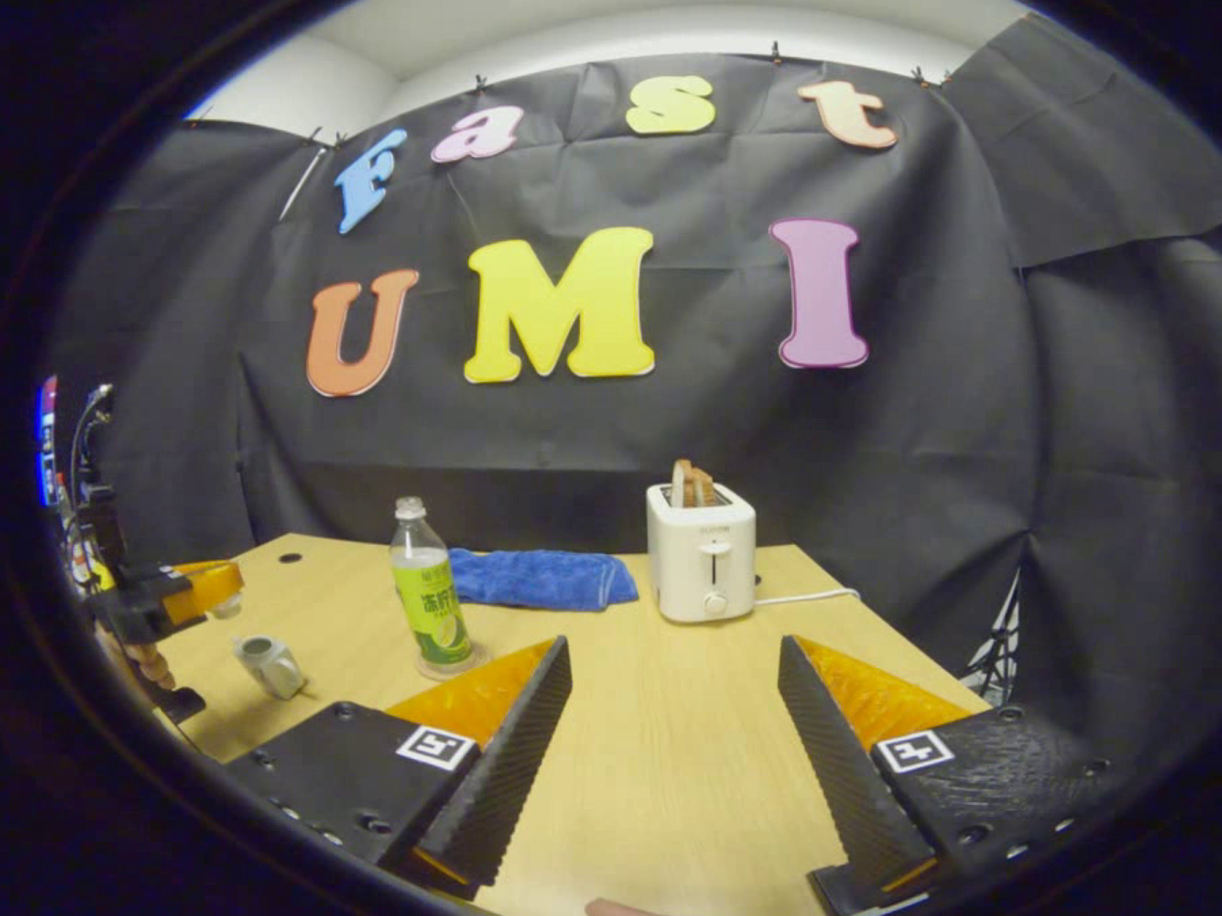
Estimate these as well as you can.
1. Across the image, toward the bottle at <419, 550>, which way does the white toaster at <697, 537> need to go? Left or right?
left
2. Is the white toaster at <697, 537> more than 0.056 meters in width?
yes
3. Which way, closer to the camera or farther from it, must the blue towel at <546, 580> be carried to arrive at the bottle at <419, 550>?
closer
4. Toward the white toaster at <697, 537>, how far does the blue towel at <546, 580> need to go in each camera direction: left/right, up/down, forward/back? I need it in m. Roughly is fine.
right: 0.23 meters / up: 0.10 meters / back: 0.14 meters
